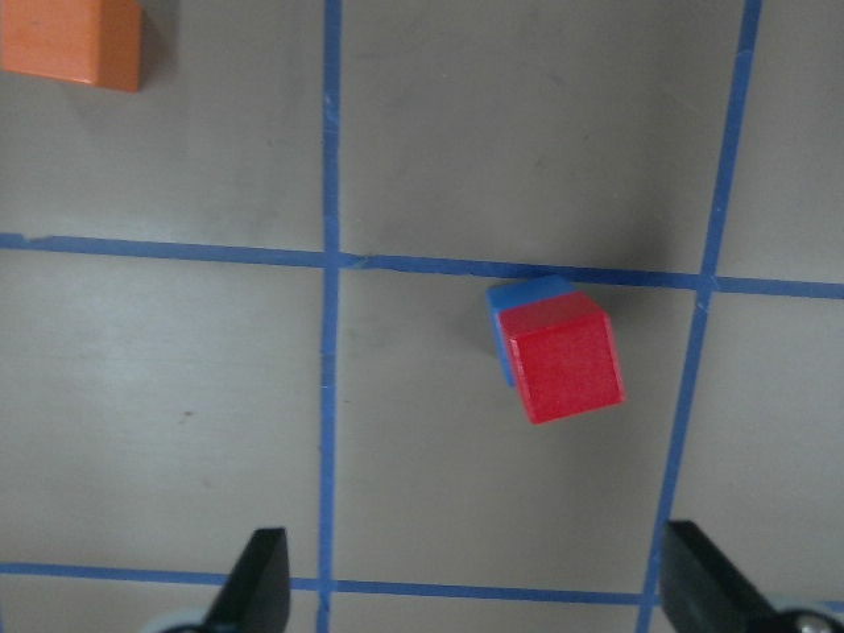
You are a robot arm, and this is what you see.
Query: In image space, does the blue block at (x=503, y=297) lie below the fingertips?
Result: No.
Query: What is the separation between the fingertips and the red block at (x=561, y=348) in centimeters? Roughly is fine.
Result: ~16 cm.
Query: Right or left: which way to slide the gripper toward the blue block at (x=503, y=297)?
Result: Right.
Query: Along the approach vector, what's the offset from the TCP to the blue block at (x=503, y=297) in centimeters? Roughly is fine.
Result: ~21 cm.
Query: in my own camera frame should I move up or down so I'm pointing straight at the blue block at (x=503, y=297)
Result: Up.
